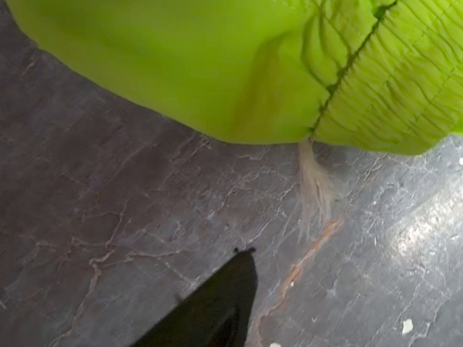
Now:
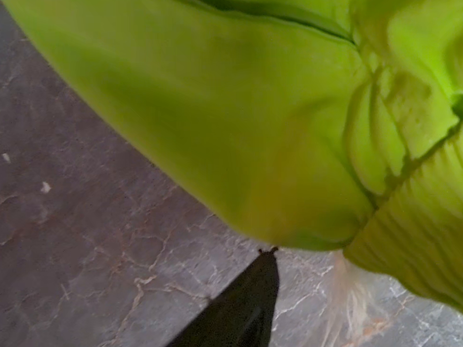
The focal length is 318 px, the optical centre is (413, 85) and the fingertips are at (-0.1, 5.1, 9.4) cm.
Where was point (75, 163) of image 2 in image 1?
[3, 163]
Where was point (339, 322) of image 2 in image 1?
[301, 234]
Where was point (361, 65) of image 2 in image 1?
[309, 3]
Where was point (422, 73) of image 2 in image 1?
out of view
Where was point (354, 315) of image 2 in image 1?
[312, 223]
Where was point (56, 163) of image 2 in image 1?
out of view
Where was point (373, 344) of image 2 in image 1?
[331, 243]
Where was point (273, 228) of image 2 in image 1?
[261, 131]
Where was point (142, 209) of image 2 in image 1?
[92, 189]
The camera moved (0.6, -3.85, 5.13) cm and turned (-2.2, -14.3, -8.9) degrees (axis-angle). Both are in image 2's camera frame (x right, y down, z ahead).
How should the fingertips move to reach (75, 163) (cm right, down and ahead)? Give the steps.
Same point in image 1: (3, 163)
Lens distortion: small
Corrected for the turn = (3, 163) rotated by (2.2, 14.3, 8.9) degrees = (162, 90)
Disparity in x = 162 - 75 = 87 px
Pixels from centre = 162 - 413 = -251 px
Depth = (focal length * move right - pixels from centre * move ahead) / disparity = (318 * 0.6 - (-251) * 5.13) / 87 = (190.8 - (-1287.63)) / 87 = 1478.43 / 87 = 17.0 cm
Right of the camera: about -18.1 cm
Down from the camera: about 3.9 cm
Offset = (right, down, depth) - fingertips = (-18.1, 3.9, 17.0) - (-0.1, 5.1, 9.4) = (-18.0, -1.2, 7.6) cm
Between the fingers? no
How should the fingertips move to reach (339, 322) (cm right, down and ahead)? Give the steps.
Same point in image 1: (301, 234)
Lens distortion: small
Corrected for the turn = (301, 234) rotated by (2.2, 14.3, 8.9) degrees = (367, 199)
Disparity in y = 199 - 322 = -123 px
Pixels from centre = 199 - 85 = 114 px
Depth = (focal length * move down - pixels from centre * move ahead) / disparity = (318 * (-3.85) - 114 * 5.13) / (-123) = (-1224.3 - 584.82) / (-123) = -1809.12 / (-123) = 14.7 cm
Right of the camera: about -3.4 cm
Down from the camera: about 10.3 cm
Offset = (right, down, depth) - fingertips = (-3.4, 10.3, 14.7) - (-0.1, 5.1, 9.4) = (-3.3, 5.2, 5.3) cm
Between the fingers? no
